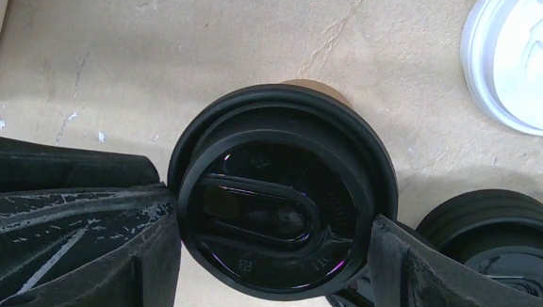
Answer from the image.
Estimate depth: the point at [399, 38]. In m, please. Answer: approx. 0.213 m
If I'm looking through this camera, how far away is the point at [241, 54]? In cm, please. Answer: approx. 23.0 cm
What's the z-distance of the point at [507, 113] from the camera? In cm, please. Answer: approx. 20.2 cm
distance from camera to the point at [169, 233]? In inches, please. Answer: approx. 5.1 in
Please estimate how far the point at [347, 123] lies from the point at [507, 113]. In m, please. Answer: approx. 0.111 m
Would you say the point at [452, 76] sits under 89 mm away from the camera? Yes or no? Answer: no
